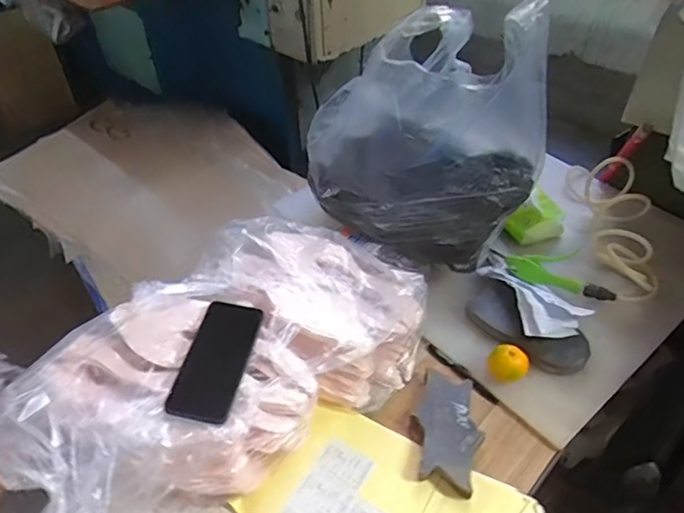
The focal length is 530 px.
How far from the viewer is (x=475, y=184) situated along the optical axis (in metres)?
0.826

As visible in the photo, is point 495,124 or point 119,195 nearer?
point 495,124

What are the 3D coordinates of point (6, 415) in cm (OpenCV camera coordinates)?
(-35.8, 16.9, 58.0)

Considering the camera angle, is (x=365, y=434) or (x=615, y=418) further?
(x=615, y=418)

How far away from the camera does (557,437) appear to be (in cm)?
72.0

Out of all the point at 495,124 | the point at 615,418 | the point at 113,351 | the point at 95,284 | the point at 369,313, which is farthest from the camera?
the point at 95,284

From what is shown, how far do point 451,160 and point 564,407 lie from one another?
41.8 centimetres

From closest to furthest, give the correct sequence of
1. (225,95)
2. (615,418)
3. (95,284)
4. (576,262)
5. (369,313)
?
1. (369,313)
2. (576,262)
3. (615,418)
4. (95,284)
5. (225,95)

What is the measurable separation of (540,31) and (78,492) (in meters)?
0.699

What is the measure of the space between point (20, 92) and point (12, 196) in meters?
1.064

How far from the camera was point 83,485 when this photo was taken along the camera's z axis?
55.2 cm

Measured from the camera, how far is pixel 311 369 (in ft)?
2.168

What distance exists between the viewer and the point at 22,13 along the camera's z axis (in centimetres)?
209.6

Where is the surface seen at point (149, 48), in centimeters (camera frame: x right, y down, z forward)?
(-70.0, -75.8, 195.7)

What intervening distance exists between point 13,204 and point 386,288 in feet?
4.006

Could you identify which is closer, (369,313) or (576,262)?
(369,313)

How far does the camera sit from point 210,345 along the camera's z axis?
70.4 cm

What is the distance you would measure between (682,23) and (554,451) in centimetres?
62.7

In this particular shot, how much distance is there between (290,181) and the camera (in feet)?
5.101

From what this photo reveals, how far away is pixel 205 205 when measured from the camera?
157.7cm

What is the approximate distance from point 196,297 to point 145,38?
1.557 meters

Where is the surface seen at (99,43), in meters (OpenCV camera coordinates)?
(-0.998, -0.880, 2.228)

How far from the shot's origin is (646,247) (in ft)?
2.808
